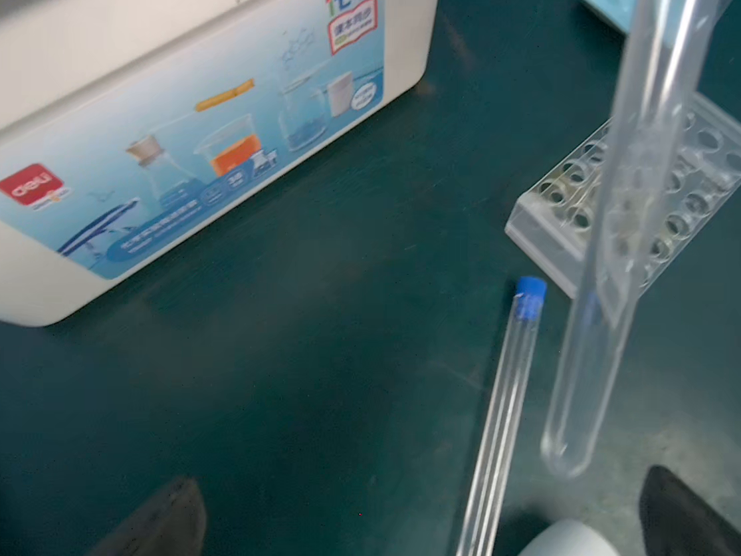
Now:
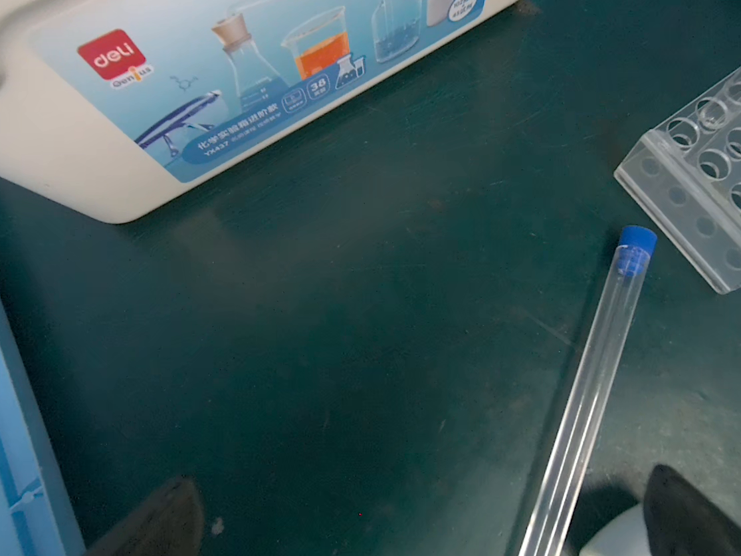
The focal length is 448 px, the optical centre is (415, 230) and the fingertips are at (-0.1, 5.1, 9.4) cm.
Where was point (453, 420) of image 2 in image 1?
[381, 474]
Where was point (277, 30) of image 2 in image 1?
[189, 142]
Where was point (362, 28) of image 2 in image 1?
[271, 128]
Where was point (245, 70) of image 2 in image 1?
[162, 178]
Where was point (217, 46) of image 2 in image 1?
[132, 162]
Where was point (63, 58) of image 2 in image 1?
out of view
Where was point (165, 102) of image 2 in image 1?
[85, 214]
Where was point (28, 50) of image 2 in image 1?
out of view
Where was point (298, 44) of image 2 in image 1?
[211, 150]
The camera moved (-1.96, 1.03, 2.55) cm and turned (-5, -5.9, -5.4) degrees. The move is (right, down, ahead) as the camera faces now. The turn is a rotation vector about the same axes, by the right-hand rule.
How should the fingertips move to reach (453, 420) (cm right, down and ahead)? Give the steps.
In image 1: (381, 474)
Lens distortion: small
Corrected for the turn = (381, 474) rotated by (5, 5.9, 5.4) degrees = (408, 423)
Shift in x = 408 - 453 = -45 px
Pixels from centre = 408 - 415 = -7 px
Depth = (focal length * move right - pixels from centre * move ahead) / shift = (448 * (-1.96) - (-7) * 2.55) / (-45) = (-878.08 - (-17.85)) / (-45) = -860.23 / (-45) = 19.1 cm
Right of the camera ~ 1.6 cm
Down from the camera ~ 7.5 cm
Offset = (right, down, depth) - fingertips = (1.6, 7.5, 19.1) - (-0.1, 5.1, 9.4) = (1.7, 2.4, 9.7) cm
Between the fingers? no
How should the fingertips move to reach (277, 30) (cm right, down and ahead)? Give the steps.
In image 1: (189, 142)
Lens distortion: small, but non-square pixels can throw off triangulation
Depth by eye ~ 16.6 cm
Right of the camera ~ -5.2 cm
Down from the camera ~ -6.9 cm
Offset = (right, down, depth) - fingertips = (-5.2, -6.9, 16.6) - (-0.1, 5.1, 9.4) = (-5.1, -12.0, 7.2) cm
Between the fingers? no
